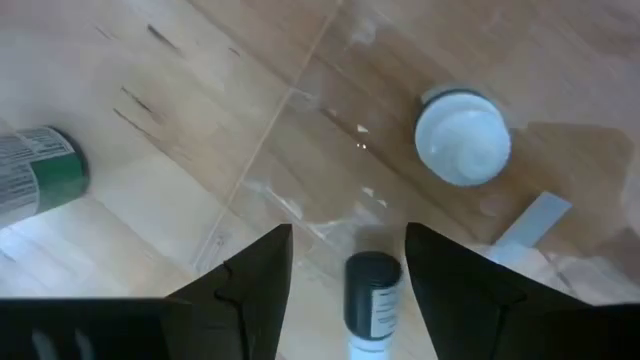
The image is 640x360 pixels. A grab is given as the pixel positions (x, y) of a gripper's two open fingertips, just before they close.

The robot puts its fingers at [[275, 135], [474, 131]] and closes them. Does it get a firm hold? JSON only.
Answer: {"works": false, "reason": "finger_hits_object"}

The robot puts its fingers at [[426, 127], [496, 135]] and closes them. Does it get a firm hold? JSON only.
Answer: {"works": false, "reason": "too_narrow"}

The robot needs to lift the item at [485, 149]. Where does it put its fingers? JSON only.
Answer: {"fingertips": [[396, 182], [536, 82]]}

